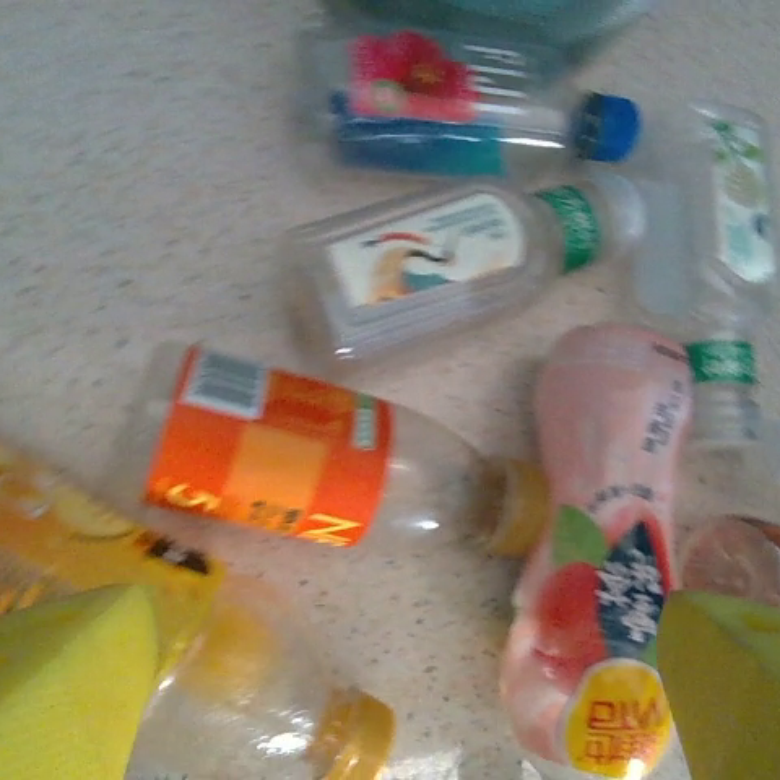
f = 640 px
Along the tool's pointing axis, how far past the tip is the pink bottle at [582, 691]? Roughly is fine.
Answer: 8 cm.
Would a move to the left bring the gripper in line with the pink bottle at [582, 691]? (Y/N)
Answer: N.
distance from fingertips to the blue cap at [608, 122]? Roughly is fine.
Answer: 28 cm.
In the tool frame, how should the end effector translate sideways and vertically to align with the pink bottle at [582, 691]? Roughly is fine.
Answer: 6 cm right; 12 cm down.
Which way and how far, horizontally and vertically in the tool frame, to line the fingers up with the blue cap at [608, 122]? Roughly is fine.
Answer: 9 cm right; 5 cm up.
